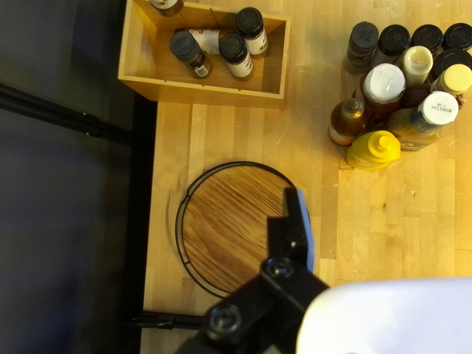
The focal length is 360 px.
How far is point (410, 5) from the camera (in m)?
0.66
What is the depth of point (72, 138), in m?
0.71
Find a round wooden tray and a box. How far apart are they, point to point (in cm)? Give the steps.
Round wooden tray: pixel (234, 197), depth ≈ 65.4 cm
Box: pixel (179, 88), depth ≈ 61.9 cm
Offset across the image ≈ 20.9 cm
Depth offset = 65.4 − 61.9 = 3.5 cm
Total distance = √(offset across the image² + depth offset²) = √(20.9² + 3.5²) = 21.2 cm
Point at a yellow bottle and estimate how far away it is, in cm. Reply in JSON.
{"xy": [374, 149], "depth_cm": 51.8}
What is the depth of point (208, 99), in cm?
66.6
